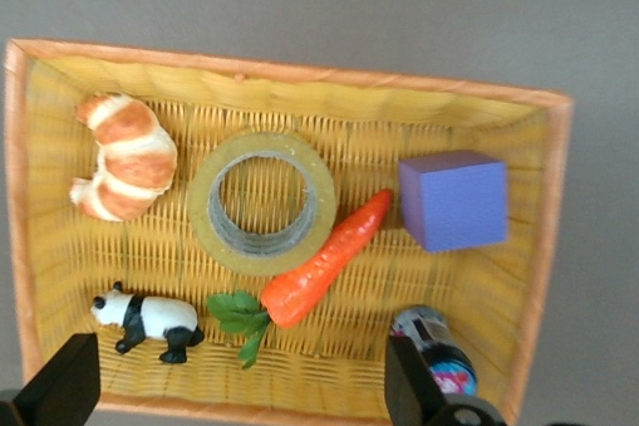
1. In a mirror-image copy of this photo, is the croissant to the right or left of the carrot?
Right
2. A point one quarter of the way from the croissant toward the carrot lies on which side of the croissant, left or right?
Right
